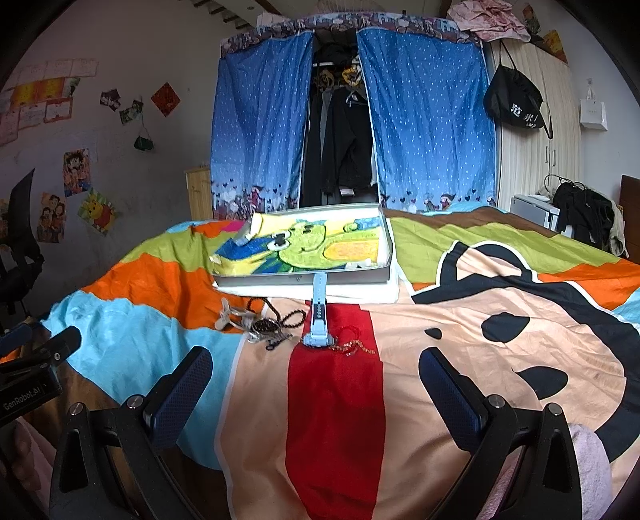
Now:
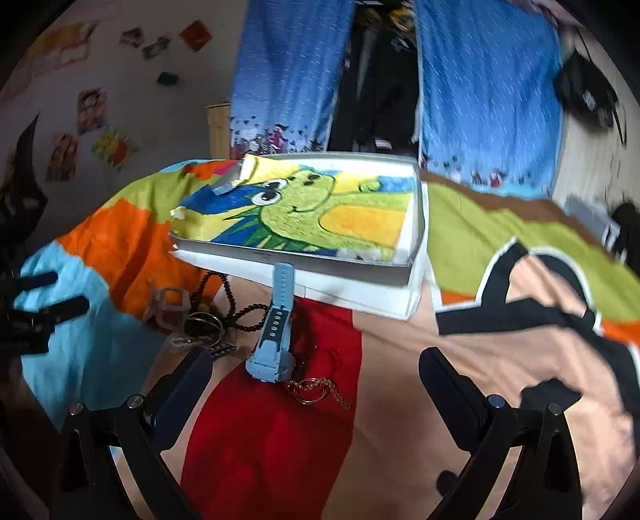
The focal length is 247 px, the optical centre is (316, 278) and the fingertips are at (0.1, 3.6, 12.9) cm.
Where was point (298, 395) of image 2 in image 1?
[341, 352]
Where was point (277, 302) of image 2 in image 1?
[315, 300]
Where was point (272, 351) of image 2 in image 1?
[321, 325]
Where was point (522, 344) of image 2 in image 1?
[474, 301]
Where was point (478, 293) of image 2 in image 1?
[437, 279]
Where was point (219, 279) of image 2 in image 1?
[261, 300]
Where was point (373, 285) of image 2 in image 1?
[368, 284]
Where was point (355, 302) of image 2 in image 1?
[359, 298]
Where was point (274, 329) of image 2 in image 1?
[320, 313]
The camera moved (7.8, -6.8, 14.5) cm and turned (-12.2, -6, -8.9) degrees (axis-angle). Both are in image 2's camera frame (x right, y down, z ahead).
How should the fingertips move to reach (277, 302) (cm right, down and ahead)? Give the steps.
Same point in image 1: (315, 300)
Lens distortion: small
With the camera's turn undone = (315, 300) rotated by (12.2, 6, 8.9) degrees = (342, 249)
Disparity in x = 342 - 277 = 65 px
Pixels from centre = 342 - 316 = 26 px
Depth = (focal length * move right - pixels from centre * move ahead) / disparity = (247 * 7.8 - 26 * 14.5) / 65 = (1926.6 - 377) / 65 = 1549.6 / 65 = 23.8 cm
Right of the camera = (x - centre x) * depth / focal length = (277 - 316) * 23.8 / 247 = -3.8 cm
Down from the camera = (y - centre y) * depth / focal length = (302 - 278) * 23.8 / 247 = 2.3 cm
From the fingertips = (right, down, depth) - fingertips = (-3.8, 2.3, 23.8) - (0.1, 3.6, 12.9) = (-3.9, -1.3, 10.9) cm
Between the fingers? no
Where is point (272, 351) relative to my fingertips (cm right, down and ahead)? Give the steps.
Same point in image 1: (321, 325)
Lens distortion: small
With the camera's turn undone = (321, 325) rotated by (12.2, 6, 8.9) degrees = (343, 274)
Disparity in y = 274 - 351 = -77 px
Pixels from centre = 274 - 278 = -4 px
Depth = (focal length * move down - pixels from centre * move ahead) / disparity = (247 * (-6.8) - (-4) * 14.5) / (-77) = (-1679.6 - (-58)) / (-77) = -1621.6 / (-77) = 21.1 cm
Right of the camera: about -3.9 cm
Down from the camera: about 6.5 cm
From the fingertips = (right, down, depth) - fingertips = (-3.9, 6.5, 21.1) - (0.1, 3.6, 12.9) = (-4.0, 2.9, 8.2) cm
Between the fingers? no
